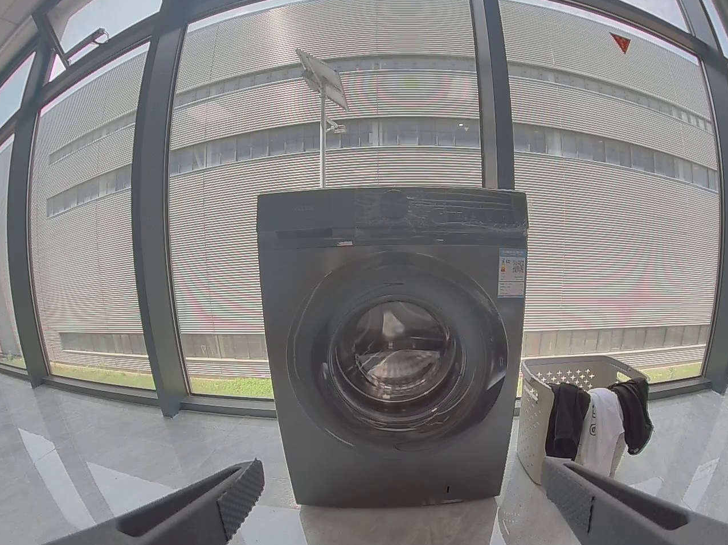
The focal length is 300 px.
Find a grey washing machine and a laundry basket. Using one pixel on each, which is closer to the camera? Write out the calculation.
Grey washing machine: pixel (395, 293), depth ≈ 63.3 cm
Laundry basket: pixel (588, 372), depth ≈ 95.8 cm
Comparison: 63.3 < 95.8
Closer to the camera: grey washing machine
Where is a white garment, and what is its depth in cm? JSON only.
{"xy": [604, 430], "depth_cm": 67.4}
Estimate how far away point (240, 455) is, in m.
0.97
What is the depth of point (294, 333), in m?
0.63
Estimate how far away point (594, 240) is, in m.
1.12
